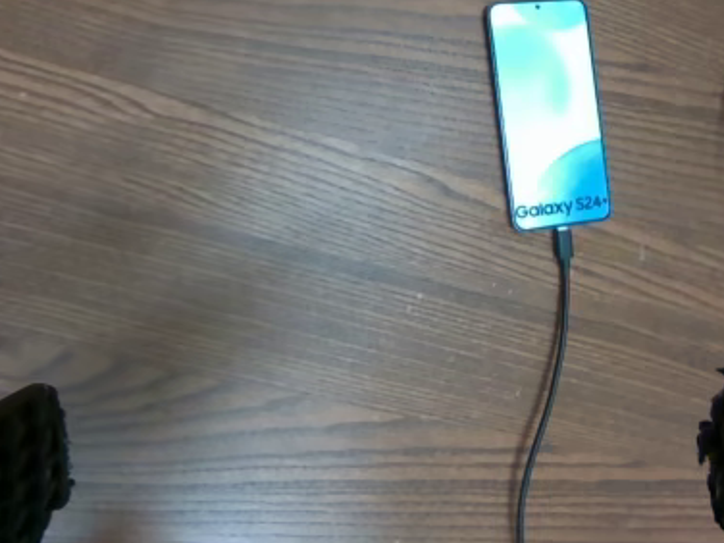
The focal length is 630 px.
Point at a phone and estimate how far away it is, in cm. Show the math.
Pixel: (542, 52)
Edge pixels: (534, 0), (562, 225)
Apparent size = √((562 − 534)² + (225 − 0)²) = 227 px
True size ≈ 15.6 cm
Distance = focal length × true size ÷ apparent size = 630 × 15.6 ÷ 227 = 43.3 cm
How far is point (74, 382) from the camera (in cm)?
36.9
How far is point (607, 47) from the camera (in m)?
0.451
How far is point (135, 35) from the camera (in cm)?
38.0
